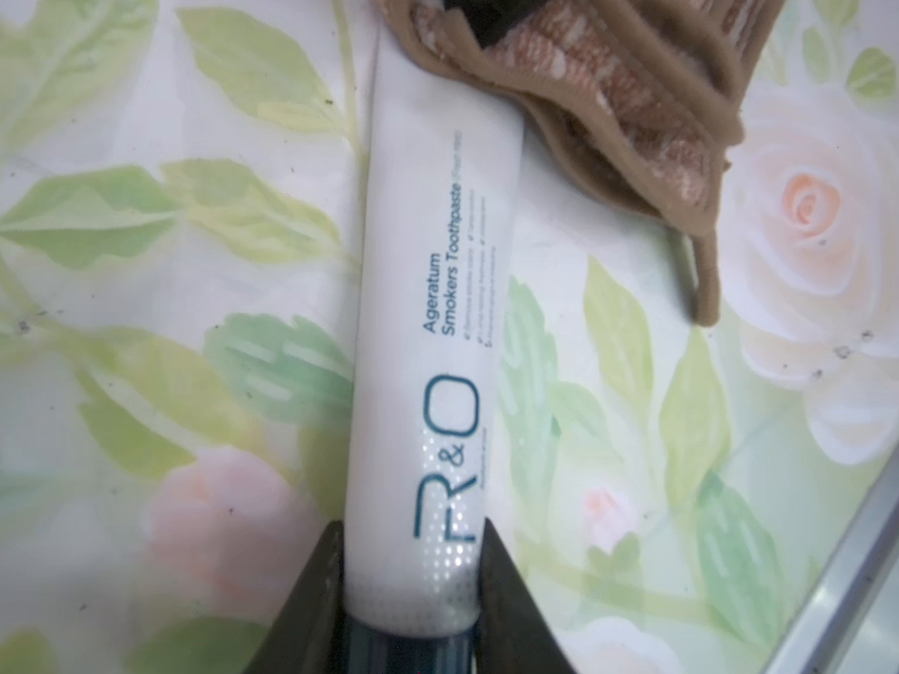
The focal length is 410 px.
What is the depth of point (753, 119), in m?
0.150
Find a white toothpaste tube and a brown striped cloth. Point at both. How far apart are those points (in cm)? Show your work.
White toothpaste tube: at (446, 133), depth ≈ 10.7 cm
Brown striped cloth: at (628, 65), depth ≈ 10.9 cm
Gap across the image ≈ 5.2 cm
Depth gap = 10.9 - 10.7 = 0.2 cm
Straight-line distance = √(gap across the image² + depth gap²) = √(5.2² + 0.2²) = 5.2 cm
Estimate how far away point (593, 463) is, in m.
0.113
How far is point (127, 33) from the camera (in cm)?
10.0
